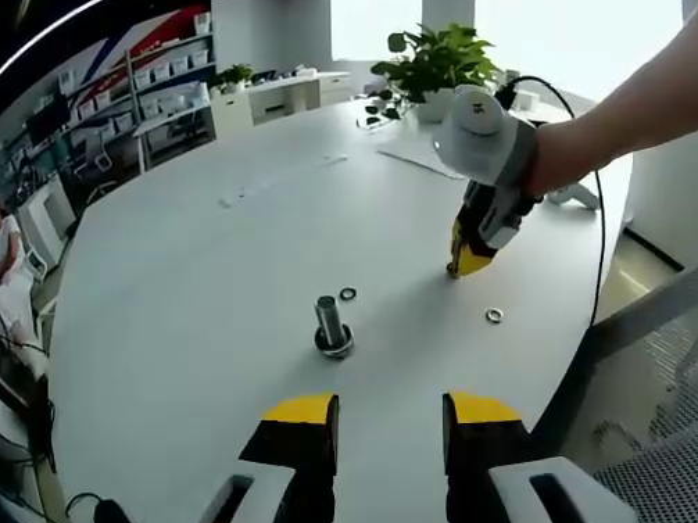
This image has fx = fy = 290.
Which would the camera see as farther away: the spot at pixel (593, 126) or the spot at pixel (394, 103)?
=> the spot at pixel (394, 103)
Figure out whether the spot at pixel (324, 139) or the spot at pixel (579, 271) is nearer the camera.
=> the spot at pixel (579, 271)
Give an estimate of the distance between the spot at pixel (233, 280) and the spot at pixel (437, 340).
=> about 268 mm
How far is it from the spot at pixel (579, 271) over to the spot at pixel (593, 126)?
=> about 247 mm
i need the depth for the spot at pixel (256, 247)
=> about 425 mm
